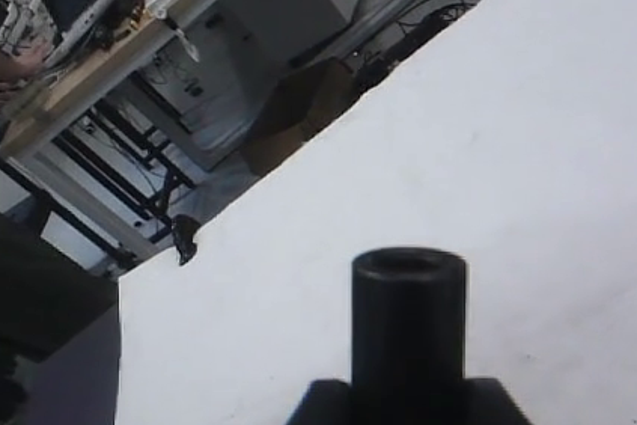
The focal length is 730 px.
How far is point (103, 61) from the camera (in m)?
1.683
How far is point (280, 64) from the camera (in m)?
3.344
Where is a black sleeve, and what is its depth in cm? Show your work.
Position in the image: (405, 363)
Edges: (351, 369), (463, 369)
Span in pixels = 463 - 351 = 112 px
Actual span: about 1.7 cm
Depth = focal length * actual span / span in pixels = 730 * 1.7 / 112 = 11.1 cm
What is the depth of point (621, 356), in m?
0.342
